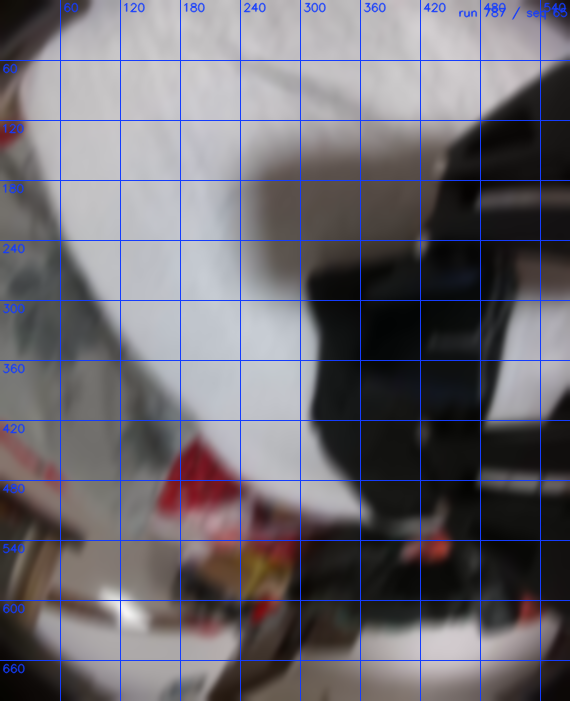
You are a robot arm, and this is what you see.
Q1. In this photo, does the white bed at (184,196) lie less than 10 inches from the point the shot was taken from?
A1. yes

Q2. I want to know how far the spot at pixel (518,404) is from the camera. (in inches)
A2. Seen from the camera, the spot at pixel (518,404) lies at a depth of 6.6 inches.

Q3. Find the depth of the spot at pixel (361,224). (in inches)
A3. In camera coordinates, the spot at pixel (361,224) has a depth of 5.0 inches.

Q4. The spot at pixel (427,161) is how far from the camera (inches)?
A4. In this image, the depth of the spot at pixel (427,161) is roughly 3.7 inches.

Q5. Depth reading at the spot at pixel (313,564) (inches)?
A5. The spot at pixel (313,564) lies at roughly 24.5 inches from the camera.

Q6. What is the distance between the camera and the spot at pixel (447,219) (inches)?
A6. The depth at the spot at pixel (447,219) is 2.5 inches.

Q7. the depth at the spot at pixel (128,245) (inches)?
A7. The distance between the lens and the spot at pixel (128,245) is 7.5 inches.

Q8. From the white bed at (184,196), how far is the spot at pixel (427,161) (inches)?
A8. As the crow flies, the white bed at (184,196) to the spot at pixel (427,161) is 5.7 inches.

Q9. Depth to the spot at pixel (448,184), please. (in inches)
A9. The range from the camera to the spot at pixel (448,184) is 2.5 inches.

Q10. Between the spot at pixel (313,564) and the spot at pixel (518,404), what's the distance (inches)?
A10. From the spot at pixel (313,564) to the spot at pixel (518,404) it is 30.9 inches.

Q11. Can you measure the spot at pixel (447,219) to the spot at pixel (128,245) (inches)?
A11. The actual distance between the spot at pixel (447,219) and the spot at pixel (128,245) is close to 9.4 inches.

